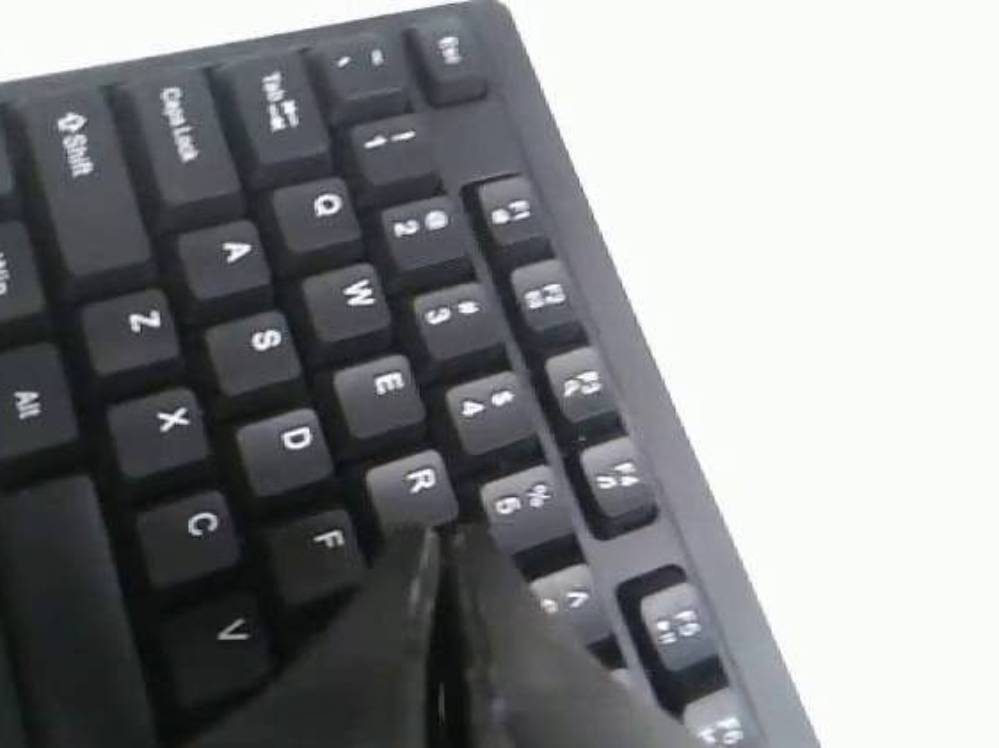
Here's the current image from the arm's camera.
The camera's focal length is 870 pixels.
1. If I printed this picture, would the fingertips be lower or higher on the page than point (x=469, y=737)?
Higher.
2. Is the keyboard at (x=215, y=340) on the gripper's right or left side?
Left.
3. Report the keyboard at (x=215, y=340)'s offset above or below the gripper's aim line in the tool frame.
Up 0.028 metres.
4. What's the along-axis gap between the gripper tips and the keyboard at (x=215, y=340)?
0.047 metres.
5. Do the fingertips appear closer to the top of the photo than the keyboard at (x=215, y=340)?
No.
